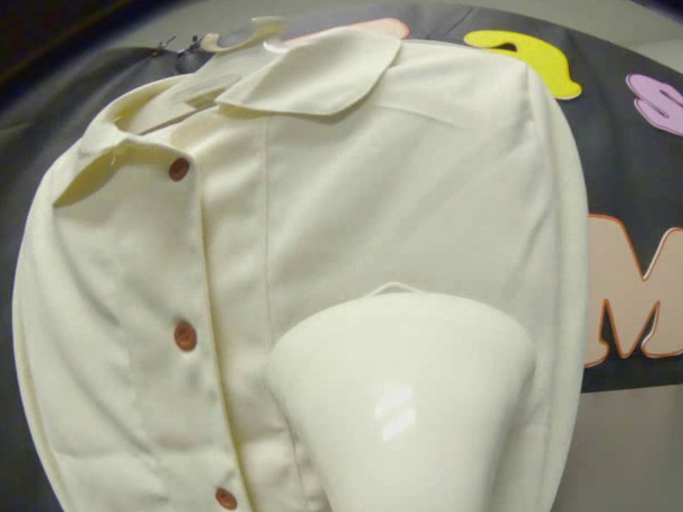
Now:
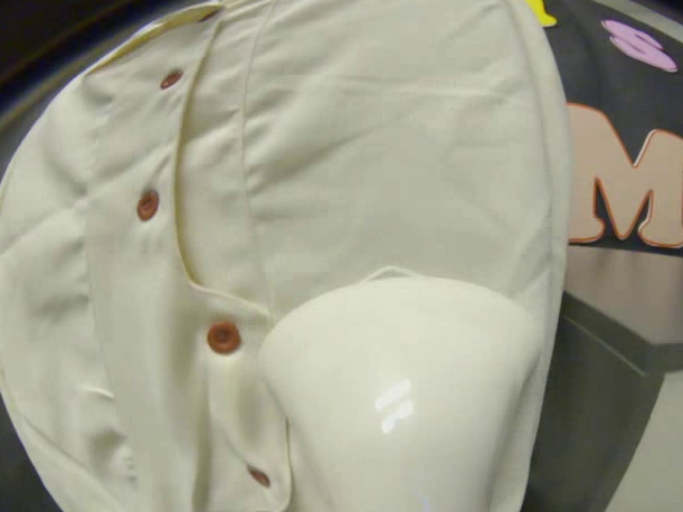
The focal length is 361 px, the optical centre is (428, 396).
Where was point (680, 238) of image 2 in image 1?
[682, 345]
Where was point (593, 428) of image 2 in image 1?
out of view
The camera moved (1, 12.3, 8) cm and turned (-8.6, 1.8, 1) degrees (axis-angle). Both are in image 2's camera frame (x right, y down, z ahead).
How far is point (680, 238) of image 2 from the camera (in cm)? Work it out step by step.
Match in image 1: (682, 345)
Lens distortion: too large to triangulate
Depth ≈ 51.4 cm
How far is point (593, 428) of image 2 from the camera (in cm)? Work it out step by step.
Match in image 1: out of view, so can't triangulate
Depth ≈ 17.0 cm
